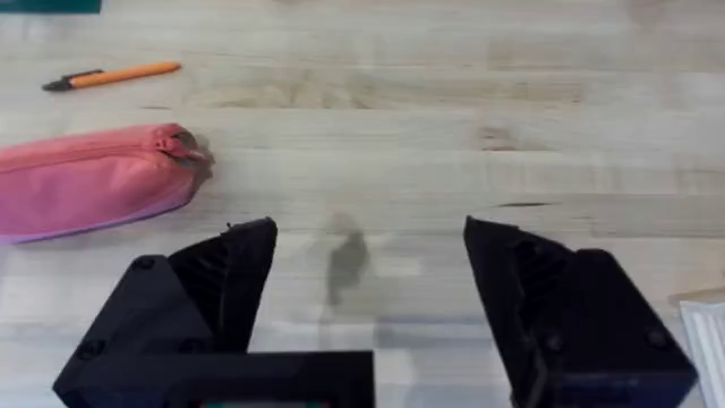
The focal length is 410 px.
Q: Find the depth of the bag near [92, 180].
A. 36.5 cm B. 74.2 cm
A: A
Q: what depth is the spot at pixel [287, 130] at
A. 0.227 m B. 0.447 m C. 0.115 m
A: B
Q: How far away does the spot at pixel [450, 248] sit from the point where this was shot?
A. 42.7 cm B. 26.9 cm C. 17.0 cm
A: A
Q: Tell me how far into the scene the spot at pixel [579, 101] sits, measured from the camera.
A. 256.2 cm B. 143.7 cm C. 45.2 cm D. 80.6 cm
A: C
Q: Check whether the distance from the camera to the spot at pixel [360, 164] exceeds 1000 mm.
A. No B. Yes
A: A
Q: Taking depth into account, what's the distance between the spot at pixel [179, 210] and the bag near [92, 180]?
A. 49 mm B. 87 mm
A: B
